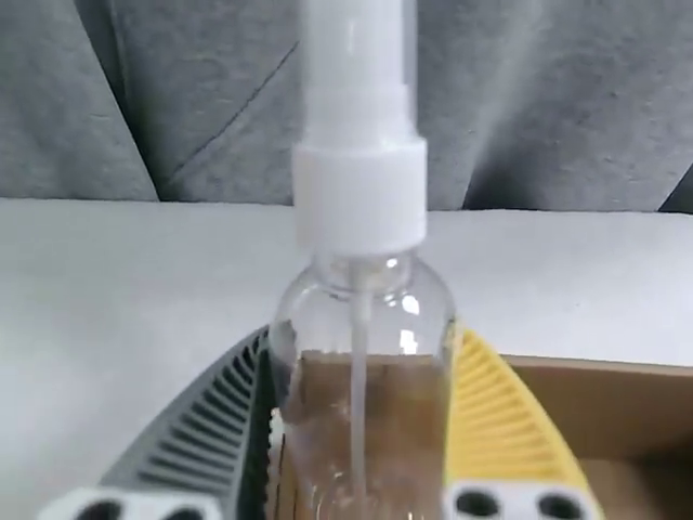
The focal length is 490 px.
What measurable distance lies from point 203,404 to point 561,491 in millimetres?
68

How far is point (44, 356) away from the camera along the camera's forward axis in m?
0.229

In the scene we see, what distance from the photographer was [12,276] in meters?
0.270

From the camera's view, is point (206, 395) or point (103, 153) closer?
point (206, 395)

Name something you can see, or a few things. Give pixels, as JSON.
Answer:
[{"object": "clear bottle", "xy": [363, 294]}]

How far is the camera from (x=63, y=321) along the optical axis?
0.247 metres

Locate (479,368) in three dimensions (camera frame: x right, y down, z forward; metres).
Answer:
(0.030, 0.024, 0.113)

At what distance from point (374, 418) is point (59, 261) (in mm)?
253

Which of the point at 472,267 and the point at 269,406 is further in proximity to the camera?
the point at 472,267

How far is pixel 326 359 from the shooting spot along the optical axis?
101mm

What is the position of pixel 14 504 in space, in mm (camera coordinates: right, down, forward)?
(-121, 88, 176)

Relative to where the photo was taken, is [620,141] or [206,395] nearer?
[206,395]

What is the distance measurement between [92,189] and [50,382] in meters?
0.169

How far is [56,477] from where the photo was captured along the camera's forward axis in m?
0.185

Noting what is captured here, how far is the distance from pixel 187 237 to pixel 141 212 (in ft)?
0.148

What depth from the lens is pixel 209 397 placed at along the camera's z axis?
104mm

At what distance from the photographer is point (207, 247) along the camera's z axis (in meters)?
0.303

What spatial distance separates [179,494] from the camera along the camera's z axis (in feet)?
0.263
